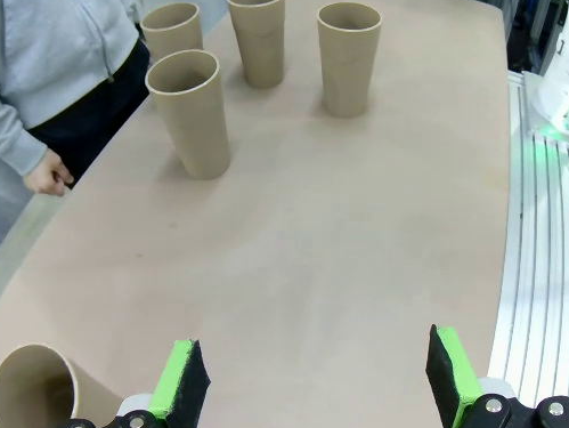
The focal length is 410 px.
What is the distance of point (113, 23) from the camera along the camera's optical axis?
0.688 meters

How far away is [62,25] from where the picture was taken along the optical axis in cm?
58.9

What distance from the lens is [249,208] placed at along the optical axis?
1.744 feet

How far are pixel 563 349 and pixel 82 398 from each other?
0.651 metres

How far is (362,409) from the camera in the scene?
1.253 ft

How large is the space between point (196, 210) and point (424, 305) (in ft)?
1.010

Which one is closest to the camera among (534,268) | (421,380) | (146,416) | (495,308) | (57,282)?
(146,416)

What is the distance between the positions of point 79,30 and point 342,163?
0.514m

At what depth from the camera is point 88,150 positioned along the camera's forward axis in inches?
30.98

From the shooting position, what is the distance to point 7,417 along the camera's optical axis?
0.804 ft

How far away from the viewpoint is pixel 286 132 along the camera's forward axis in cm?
60.9

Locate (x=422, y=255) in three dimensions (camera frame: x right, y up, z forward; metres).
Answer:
(0.167, -0.049, 0.480)

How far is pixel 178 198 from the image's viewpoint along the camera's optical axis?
1.795 ft

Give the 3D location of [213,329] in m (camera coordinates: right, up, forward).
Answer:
(-0.078, -0.127, 0.440)

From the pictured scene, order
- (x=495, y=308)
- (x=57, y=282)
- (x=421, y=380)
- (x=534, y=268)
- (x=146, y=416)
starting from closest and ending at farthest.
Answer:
(x=146, y=416) → (x=421, y=380) → (x=495, y=308) → (x=57, y=282) → (x=534, y=268)

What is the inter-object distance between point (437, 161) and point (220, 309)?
0.361m

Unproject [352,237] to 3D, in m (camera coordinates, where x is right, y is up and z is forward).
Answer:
(0.083, -0.029, 0.498)

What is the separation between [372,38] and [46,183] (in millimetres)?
624

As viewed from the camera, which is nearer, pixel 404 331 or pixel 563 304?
pixel 404 331

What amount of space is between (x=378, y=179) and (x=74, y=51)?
559 millimetres

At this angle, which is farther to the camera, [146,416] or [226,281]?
[226,281]

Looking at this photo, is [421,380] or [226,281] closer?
[421,380]

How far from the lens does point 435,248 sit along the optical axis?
0.484 meters
